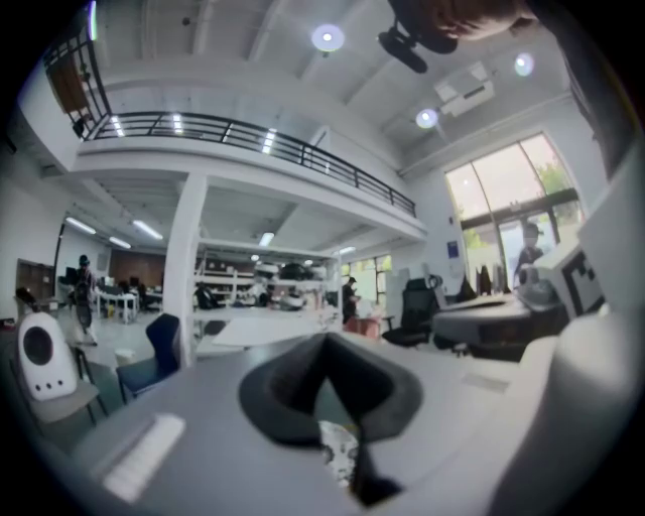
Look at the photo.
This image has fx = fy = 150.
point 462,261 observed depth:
2.49m
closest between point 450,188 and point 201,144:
Point 201,144
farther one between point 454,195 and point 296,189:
Point 454,195
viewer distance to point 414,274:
3.34m
